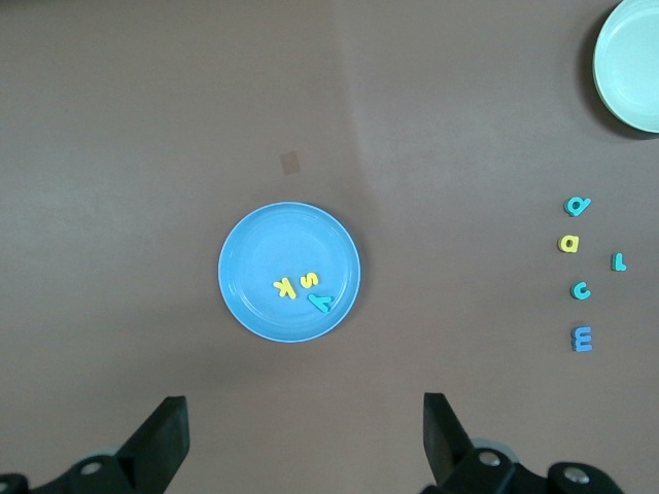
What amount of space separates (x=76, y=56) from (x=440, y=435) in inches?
26.16

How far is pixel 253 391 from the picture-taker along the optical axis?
1.949ft

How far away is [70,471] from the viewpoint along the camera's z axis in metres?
0.103

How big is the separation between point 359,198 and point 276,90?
0.625 ft

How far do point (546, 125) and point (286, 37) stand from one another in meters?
0.385

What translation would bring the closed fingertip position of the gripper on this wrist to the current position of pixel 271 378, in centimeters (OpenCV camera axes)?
(-8.1, 12.6, 42.8)

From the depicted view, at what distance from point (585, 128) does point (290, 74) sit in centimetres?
42.4

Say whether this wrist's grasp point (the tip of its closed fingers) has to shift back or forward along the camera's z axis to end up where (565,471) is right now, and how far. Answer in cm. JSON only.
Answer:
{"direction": "back", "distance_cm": 6.7}

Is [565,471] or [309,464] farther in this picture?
[309,464]

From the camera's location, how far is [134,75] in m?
0.552

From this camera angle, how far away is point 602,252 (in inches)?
22.77

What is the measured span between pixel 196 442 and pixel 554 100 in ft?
2.379

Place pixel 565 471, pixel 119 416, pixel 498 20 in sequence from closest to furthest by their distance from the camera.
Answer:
pixel 565 471, pixel 498 20, pixel 119 416

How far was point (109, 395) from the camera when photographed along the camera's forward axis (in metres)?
0.593

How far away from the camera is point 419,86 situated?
55.6 cm

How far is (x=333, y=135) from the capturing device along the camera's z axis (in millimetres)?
561

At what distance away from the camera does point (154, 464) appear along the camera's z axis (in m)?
0.122

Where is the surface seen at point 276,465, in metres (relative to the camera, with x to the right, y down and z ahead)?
(-0.086, 0.327, 0.605)

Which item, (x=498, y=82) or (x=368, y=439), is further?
(x=368, y=439)

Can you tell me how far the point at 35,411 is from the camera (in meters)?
0.595

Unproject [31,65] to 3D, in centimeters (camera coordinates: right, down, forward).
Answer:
(-41.9, -25.9, 55.1)

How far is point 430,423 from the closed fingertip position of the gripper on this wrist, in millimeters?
52

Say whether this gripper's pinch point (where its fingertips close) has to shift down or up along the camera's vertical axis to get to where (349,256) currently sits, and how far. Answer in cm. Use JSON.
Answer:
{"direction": "up", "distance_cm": 5.5}

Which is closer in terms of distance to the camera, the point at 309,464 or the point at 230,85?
the point at 230,85

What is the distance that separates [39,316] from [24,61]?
1.185 feet

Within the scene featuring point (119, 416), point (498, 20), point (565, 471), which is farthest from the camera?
point (119, 416)

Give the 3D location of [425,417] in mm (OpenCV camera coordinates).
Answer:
(34, 60, 145)
